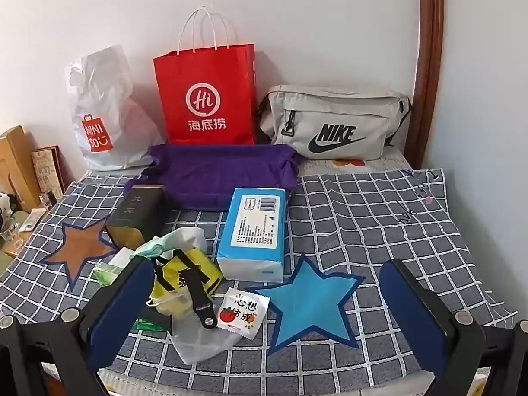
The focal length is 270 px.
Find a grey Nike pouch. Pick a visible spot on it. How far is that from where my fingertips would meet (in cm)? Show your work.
Where the fingertips would meet: pixel (269, 255), depth ≈ 12.9 cm
Grey Nike pouch: pixel (325, 123), depth ≈ 60.6 cm
Forward = object depth - fingertip depth = 60.6 - 12.9 = 47.7 cm
Right of the fingertips ≈ 13.6 cm
Down from the fingertips ≈ -17.6 cm
Total distance = √(forward² + right² + down²) = √(47.7² + 13.6² + (-17.6)²) = 52.6 cm
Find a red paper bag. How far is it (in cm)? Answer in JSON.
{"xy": [208, 94], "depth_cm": 59.2}
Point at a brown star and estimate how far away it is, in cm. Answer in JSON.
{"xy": [83, 244], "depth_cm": 42.1}
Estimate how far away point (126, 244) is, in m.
0.411
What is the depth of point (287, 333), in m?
0.299
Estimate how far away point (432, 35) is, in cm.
55.2
